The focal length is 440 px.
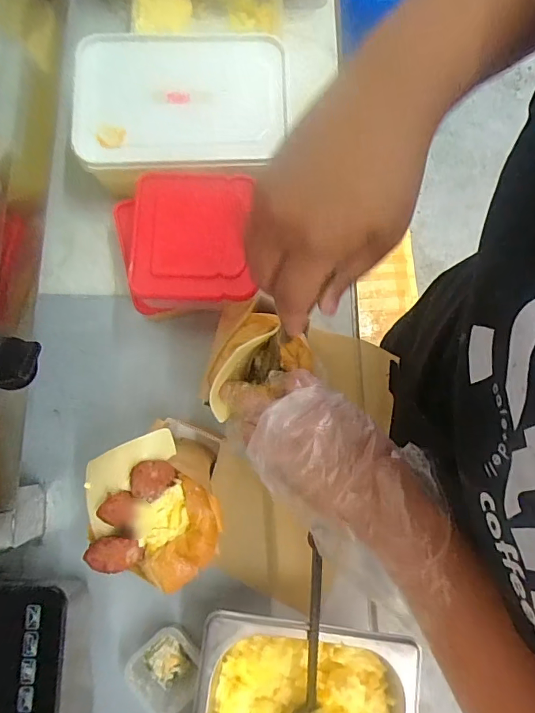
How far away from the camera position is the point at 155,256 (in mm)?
393

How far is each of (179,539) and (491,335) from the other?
0.26m

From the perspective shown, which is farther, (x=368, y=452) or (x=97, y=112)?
(x=97, y=112)

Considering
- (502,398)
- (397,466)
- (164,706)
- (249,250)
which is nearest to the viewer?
(502,398)

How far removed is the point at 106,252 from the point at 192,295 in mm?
155

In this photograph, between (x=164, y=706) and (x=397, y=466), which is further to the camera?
(x=164, y=706)

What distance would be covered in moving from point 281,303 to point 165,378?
250 mm

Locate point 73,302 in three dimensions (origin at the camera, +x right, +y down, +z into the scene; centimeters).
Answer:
(-20.6, -5.8, 46.8)

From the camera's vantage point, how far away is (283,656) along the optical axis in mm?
368

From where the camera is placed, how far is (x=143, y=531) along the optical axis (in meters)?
0.33

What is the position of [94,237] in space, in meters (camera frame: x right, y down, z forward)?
(-0.190, -0.131, 0.486)

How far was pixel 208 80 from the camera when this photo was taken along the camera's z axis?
1.462 ft

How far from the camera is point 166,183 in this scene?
1.352 feet

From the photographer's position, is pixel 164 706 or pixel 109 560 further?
pixel 164 706

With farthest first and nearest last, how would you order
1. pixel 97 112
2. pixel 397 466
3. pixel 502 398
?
1. pixel 97 112
2. pixel 397 466
3. pixel 502 398

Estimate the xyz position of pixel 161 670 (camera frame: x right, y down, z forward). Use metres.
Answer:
(-0.093, 0.275, 0.385)

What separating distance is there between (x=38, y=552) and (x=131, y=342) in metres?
0.22

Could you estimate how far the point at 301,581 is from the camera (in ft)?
1.38

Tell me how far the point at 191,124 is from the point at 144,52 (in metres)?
0.08

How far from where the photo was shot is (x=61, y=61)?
0.49m

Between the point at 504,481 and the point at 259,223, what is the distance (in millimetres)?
159

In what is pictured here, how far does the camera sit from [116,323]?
0.47 meters

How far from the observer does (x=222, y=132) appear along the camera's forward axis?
435mm
